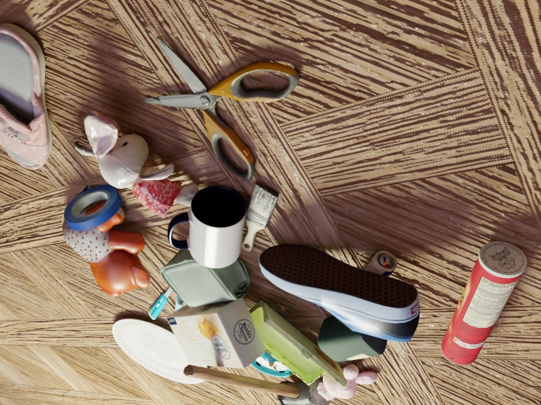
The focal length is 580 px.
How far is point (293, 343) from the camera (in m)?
0.96
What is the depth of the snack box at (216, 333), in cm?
101.8
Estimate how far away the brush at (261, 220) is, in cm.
84.2
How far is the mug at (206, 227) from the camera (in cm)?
83.5
